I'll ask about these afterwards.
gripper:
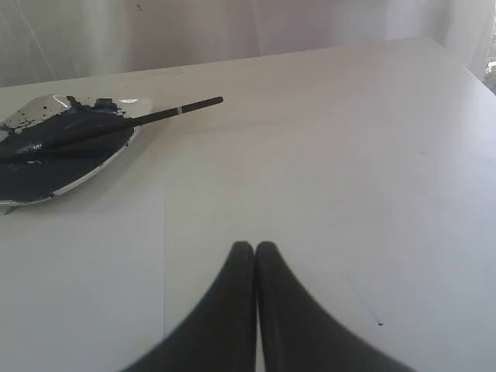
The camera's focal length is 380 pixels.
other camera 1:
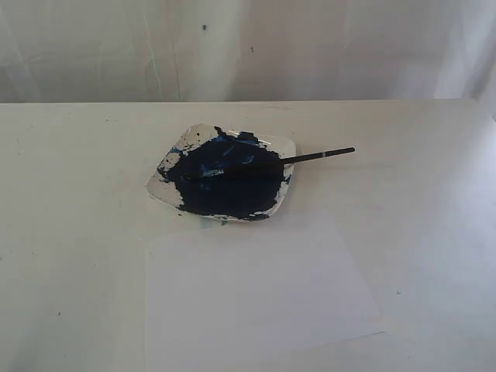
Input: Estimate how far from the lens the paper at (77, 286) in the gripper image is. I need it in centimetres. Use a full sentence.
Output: Seen from the camera, the paper at (77, 286) in the gripper image lies at a depth of 32.2cm.
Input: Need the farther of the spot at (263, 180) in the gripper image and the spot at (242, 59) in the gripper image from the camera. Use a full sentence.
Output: Of the spot at (263, 180) in the gripper image and the spot at (242, 59) in the gripper image, the more remote from the camera is the spot at (242, 59) in the gripper image.
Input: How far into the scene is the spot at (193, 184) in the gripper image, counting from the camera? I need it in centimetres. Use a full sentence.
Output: The spot at (193, 184) in the gripper image has a depth from the camera of 42.1cm.
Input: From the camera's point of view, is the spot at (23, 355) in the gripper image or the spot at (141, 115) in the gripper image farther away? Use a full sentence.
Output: Seen from the camera, of the spot at (141, 115) in the gripper image and the spot at (23, 355) in the gripper image the further one is the spot at (141, 115) in the gripper image.
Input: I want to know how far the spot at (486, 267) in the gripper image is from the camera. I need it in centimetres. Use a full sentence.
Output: The spot at (486, 267) in the gripper image sits 29.3cm from the camera.
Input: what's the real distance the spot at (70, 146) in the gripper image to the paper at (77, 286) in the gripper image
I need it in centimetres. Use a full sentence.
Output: The Euclidean distance from the spot at (70, 146) in the gripper image to the paper at (77, 286) in the gripper image measures 24.2cm.
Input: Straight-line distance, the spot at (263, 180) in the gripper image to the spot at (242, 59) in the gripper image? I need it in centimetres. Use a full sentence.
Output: A straight line from the spot at (263, 180) in the gripper image to the spot at (242, 59) in the gripper image would be 40.4cm long.
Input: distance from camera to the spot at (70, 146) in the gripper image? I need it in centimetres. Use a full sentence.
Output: In camera coordinates, the spot at (70, 146) in the gripper image has a depth of 50.6cm.
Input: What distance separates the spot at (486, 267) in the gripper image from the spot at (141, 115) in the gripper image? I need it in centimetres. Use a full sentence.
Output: The estimated distance from the spot at (141, 115) in the gripper image to the spot at (486, 267) in the gripper image is 45.3cm.
